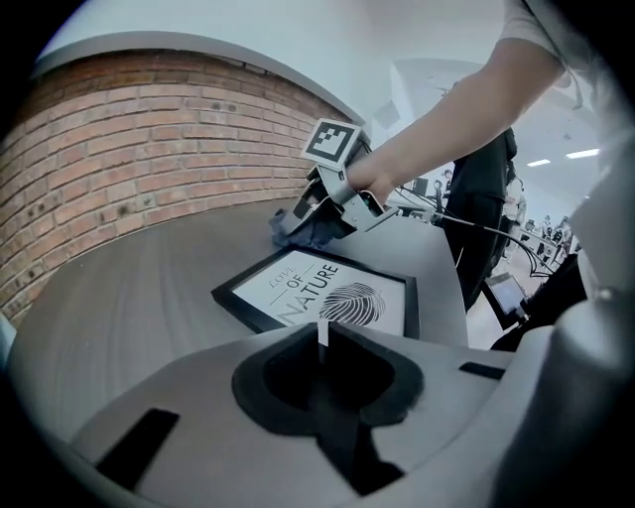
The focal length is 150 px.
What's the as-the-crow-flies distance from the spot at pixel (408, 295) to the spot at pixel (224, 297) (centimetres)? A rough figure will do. Roughly 21 cm in a straight line.
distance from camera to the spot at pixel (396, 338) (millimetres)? It's about 77 mm away.
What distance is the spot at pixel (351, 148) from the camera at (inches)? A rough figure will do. Looks like 6 in.
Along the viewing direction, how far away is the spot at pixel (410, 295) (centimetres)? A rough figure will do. Roughly 16 cm from the viewpoint.
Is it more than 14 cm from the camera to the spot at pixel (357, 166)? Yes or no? Yes.
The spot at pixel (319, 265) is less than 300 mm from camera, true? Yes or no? Yes.
